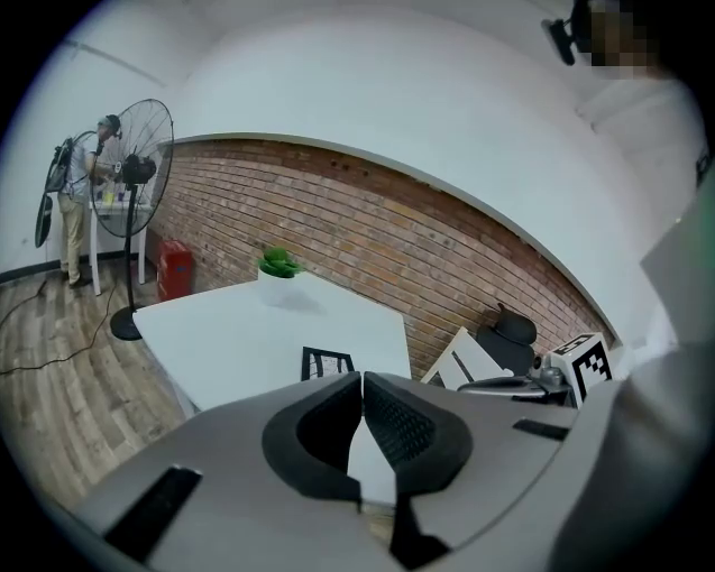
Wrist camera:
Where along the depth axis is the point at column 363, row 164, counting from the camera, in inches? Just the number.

31.7

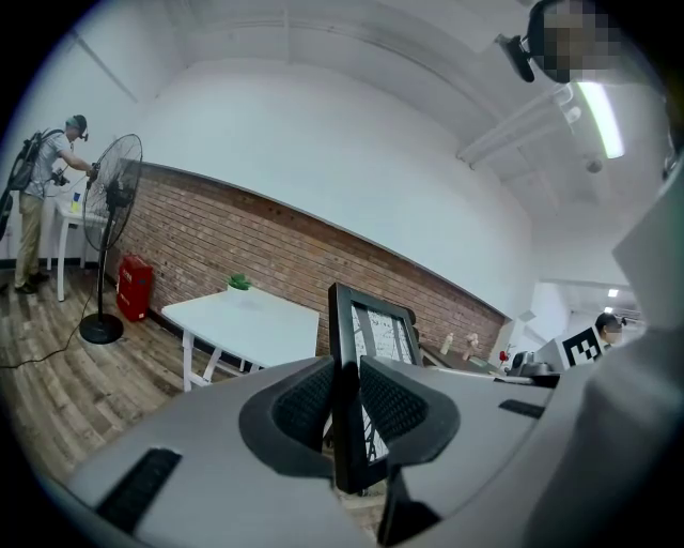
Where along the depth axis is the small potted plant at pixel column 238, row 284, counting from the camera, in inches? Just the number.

28.0

